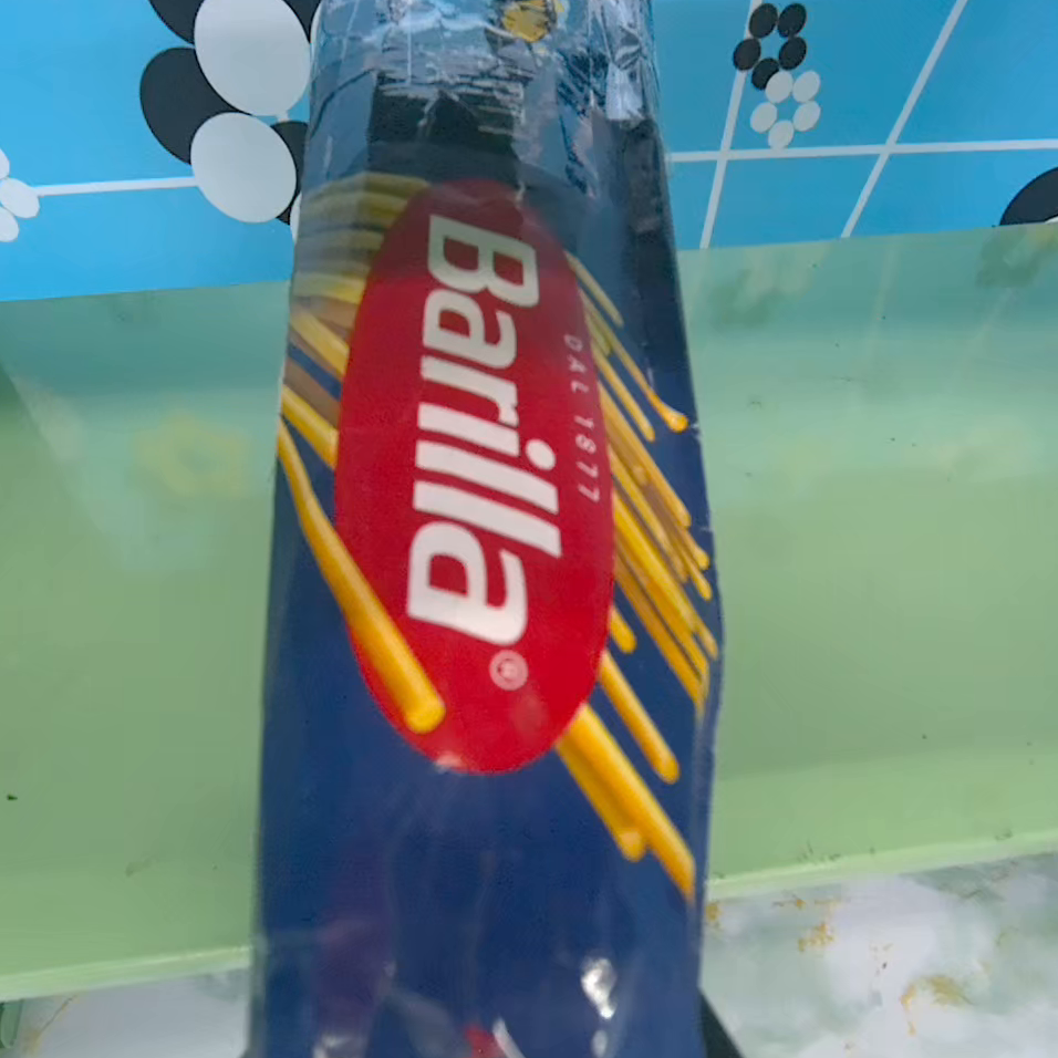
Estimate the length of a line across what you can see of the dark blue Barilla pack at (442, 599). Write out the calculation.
Physical span ≈ 5.1 cm
Opposite edges: (270, 599), (716, 599)
Span in the image = 716 - 270 = 446 px
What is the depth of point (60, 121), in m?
0.387
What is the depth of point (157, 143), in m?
0.399
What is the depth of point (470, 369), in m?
0.091
